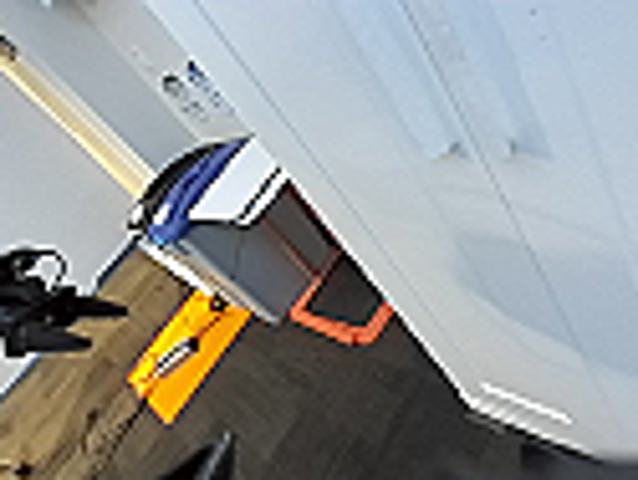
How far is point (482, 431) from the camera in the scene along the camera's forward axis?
1.15 m

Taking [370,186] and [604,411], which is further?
[604,411]

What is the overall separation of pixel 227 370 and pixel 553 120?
1722 mm

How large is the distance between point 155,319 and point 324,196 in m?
2.04

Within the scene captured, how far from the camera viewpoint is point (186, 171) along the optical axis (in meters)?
1.81

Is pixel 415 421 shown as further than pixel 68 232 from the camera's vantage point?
No

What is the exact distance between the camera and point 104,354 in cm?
256.1

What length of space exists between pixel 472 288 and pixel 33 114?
6.913ft

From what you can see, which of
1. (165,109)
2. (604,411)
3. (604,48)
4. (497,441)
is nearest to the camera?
(604,48)

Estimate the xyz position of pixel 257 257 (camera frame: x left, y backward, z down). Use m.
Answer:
(0.242, -1.748, 0.071)

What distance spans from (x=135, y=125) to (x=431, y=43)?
173.4cm

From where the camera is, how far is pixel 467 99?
0.43 m

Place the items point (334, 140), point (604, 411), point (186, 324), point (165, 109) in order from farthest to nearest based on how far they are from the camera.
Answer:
point (186, 324) → point (165, 109) → point (604, 411) → point (334, 140)

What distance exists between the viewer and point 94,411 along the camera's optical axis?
222.0 cm

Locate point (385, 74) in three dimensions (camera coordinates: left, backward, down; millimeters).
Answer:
(-65, -443, -164)

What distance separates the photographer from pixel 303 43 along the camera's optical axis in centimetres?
51.5

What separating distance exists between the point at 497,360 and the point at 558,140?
23.12 inches

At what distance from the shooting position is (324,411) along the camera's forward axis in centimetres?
146.6

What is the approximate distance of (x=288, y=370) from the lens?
1679mm

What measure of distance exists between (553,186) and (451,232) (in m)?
0.20

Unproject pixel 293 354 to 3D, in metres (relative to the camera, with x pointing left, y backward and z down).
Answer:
(0.100, -1.715, 0.444)

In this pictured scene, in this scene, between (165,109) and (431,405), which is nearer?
(431,405)

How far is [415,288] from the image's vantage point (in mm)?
844
